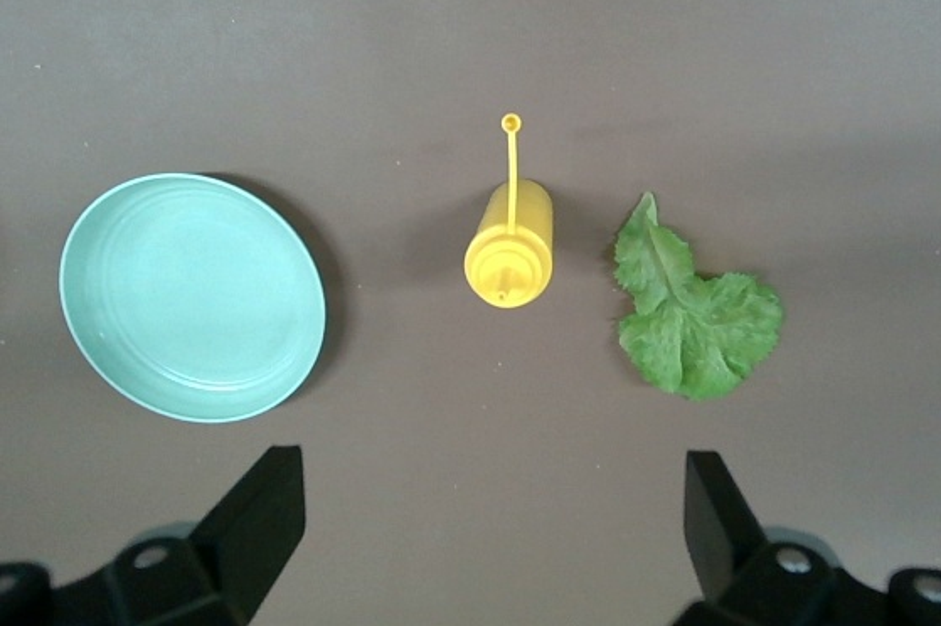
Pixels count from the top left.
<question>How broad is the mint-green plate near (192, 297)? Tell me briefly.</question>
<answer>For the mint-green plate near (192, 297), the width is 197 mm.</answer>
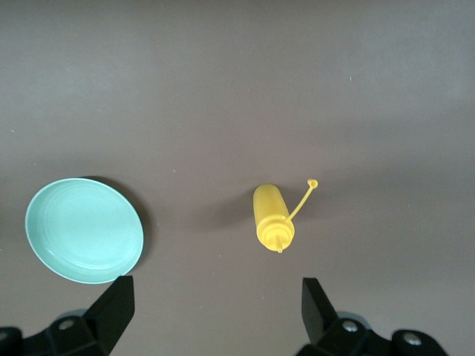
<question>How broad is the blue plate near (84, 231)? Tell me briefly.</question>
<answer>For the blue plate near (84, 231), the width is 198 mm.</answer>
